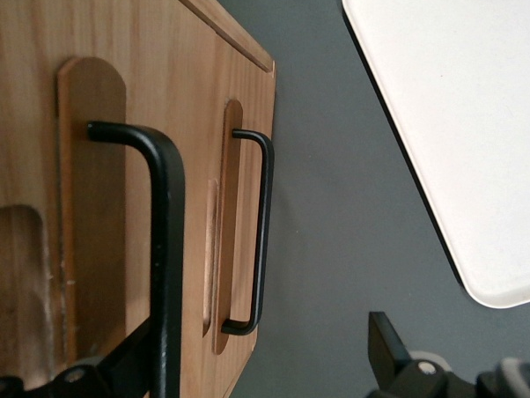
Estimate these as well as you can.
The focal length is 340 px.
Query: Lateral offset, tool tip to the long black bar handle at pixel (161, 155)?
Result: The left-right offset of the long black bar handle at pixel (161, 155) with respect to the end effector is 33 mm left.
